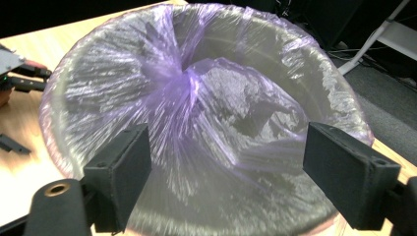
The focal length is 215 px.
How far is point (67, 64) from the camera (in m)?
0.137
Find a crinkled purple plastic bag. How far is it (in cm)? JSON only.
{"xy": [206, 113], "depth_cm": 16.4}
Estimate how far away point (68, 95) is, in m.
0.126
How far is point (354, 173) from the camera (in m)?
0.068
